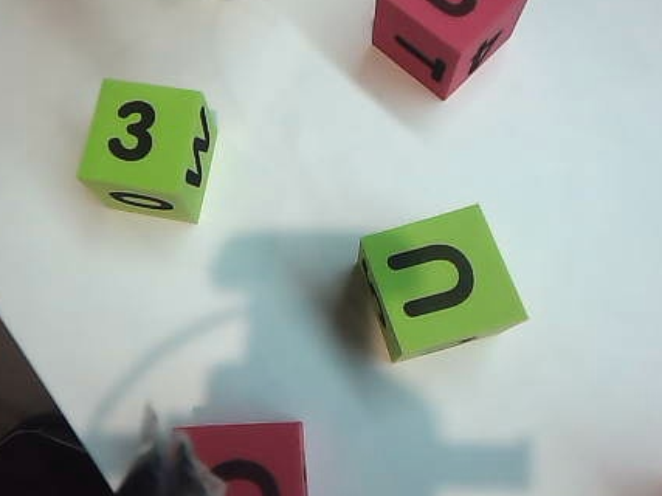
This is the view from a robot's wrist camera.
Operator: Please say whether the lime green cube at pixel (x=154, y=134) appears left or right of the red cube at pixel (x=258, y=458) in the photo.
Robot: left
Operator: In the camera image, is the lime green cube at pixel (x=154, y=134) up or down from the red cube at pixel (x=258, y=458)?
Robot: up
